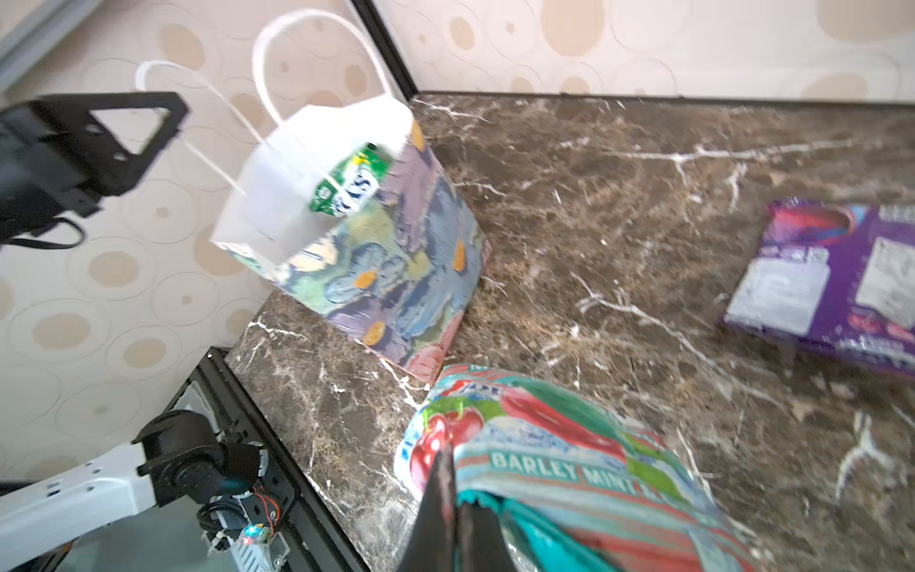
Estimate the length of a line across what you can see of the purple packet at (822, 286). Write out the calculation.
Physical span ≈ 13.6 cm
Edge pixels: (818, 351), (828, 203)
Apparent span = √((828 - 818)² + (351 - 203)²) = 148 px
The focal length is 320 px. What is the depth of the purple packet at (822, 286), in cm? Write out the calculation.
Depth = focal length · physical span / apparent span = 320 · 13.6 / 148 = 29.4 cm
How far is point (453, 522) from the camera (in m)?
0.069
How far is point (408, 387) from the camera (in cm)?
44.7
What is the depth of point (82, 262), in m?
0.502
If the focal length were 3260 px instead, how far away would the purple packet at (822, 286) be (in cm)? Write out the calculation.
Depth = focal length · physical span / apparent span = 3260 · 13.6 / 148 = 299.6 cm
